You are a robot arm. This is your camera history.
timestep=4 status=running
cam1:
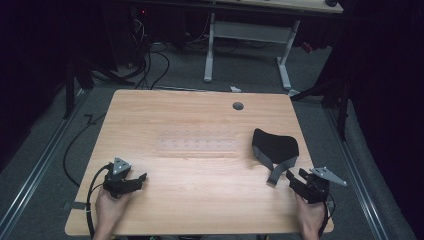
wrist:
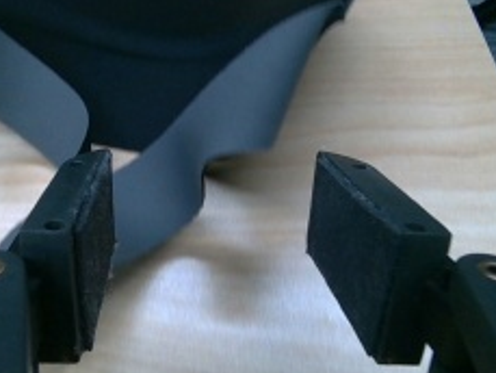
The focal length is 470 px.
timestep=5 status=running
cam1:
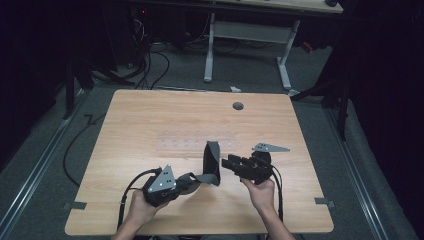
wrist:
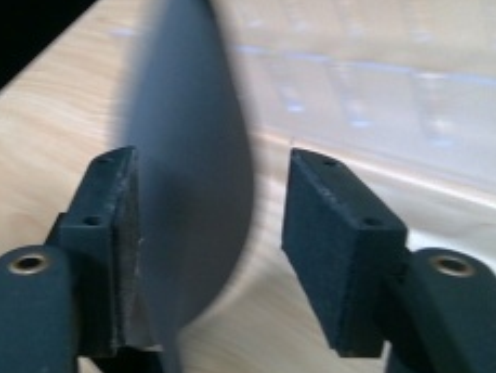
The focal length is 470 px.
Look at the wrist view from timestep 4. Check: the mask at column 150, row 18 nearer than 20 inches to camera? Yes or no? yes
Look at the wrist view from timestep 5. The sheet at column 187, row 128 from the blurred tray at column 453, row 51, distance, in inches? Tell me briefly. Just about 7.3 inches.
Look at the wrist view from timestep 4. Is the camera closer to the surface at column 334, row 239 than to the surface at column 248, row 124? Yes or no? yes
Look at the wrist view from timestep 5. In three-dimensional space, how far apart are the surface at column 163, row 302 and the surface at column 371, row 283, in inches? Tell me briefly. Estimated: 4.0 inches.
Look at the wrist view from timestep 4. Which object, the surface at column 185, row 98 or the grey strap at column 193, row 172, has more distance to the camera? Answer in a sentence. The surface at column 185, row 98 is further away.
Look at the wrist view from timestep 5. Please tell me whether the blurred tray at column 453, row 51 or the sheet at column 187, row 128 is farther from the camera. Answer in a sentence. It would be the blurred tray.
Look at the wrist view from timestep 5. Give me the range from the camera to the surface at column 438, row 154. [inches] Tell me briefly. Maybe 9.0 inches.
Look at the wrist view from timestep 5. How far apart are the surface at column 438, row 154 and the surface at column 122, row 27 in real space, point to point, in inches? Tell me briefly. About 14.3 inches.
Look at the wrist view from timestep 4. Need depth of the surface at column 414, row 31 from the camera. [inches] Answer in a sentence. I'd estimate 9.4 inches.
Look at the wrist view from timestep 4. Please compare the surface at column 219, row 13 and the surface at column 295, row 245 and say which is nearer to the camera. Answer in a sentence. The surface at column 295, row 245 is closest.
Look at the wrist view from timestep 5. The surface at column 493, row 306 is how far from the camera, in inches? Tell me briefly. Maybe 2.7 inches.
